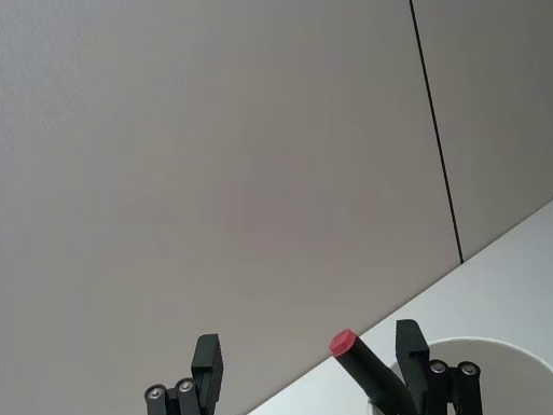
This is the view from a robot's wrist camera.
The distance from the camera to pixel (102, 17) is 29.2 centimeters.
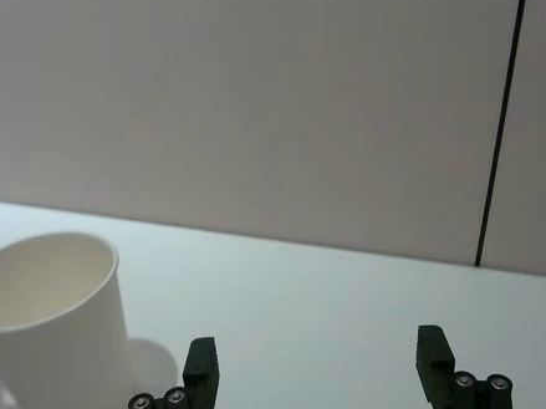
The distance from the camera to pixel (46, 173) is 55.9 centimeters.
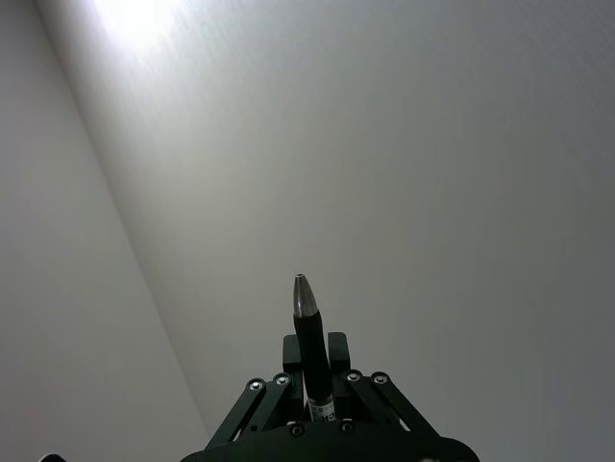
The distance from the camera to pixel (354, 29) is 33.6 centimeters.
